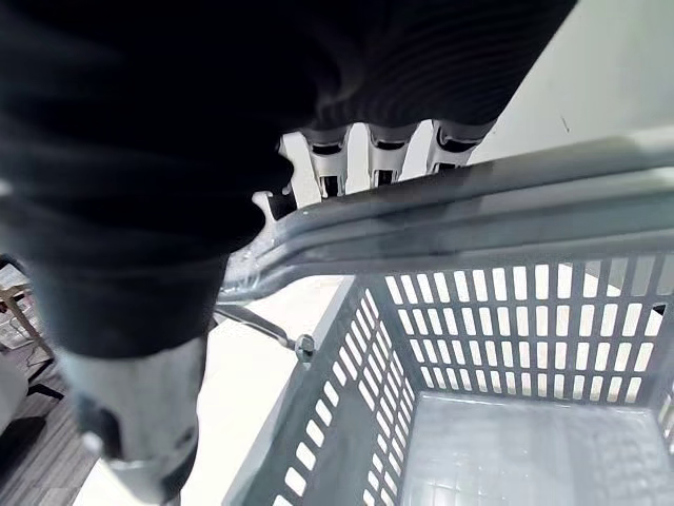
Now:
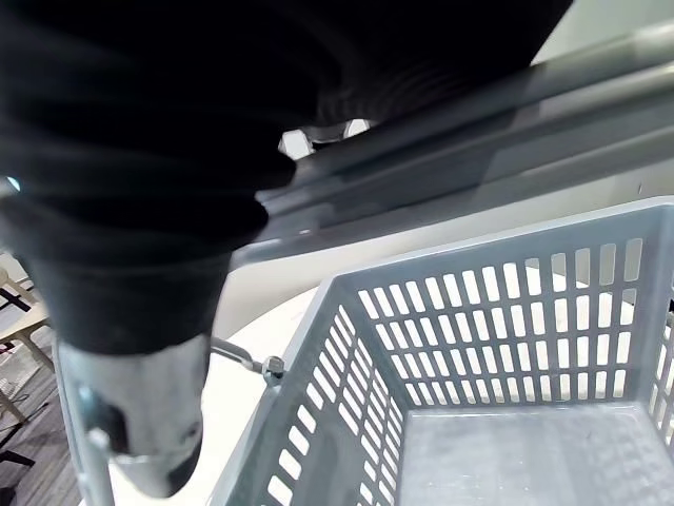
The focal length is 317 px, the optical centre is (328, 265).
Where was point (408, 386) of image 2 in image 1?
[423, 369]
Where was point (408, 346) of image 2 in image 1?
[427, 333]
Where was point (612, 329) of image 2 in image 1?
[635, 338]
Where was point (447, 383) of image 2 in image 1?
[461, 370]
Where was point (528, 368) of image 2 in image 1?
[544, 366]
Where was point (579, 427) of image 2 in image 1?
[587, 426]
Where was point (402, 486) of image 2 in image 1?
[409, 459]
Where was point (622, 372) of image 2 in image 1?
[638, 380]
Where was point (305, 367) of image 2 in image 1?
[332, 346]
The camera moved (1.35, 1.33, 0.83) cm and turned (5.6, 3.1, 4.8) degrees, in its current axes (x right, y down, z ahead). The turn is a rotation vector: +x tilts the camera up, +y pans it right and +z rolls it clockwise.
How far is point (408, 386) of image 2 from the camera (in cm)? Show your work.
Match in image 1: (423, 369)
Lens distortion: small
With the camera's turn undone = (423, 369) rotated by (-5.6, -3.1, -4.8) degrees = (417, 395)
Shift in x = 417 - 408 = 9 px, too small to triangulate
Depth ≈ 37.5 cm
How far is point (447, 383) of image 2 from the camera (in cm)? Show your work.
Match in image 1: (461, 370)
Lens distortion: small
With the camera's turn undone = (461, 370) rotated by (-5.6, -3.1, -4.8) degrees = (455, 392)
Shift in y = 392 - 383 = 9 px, too small to triangulate
Depth ≈ 36.2 cm
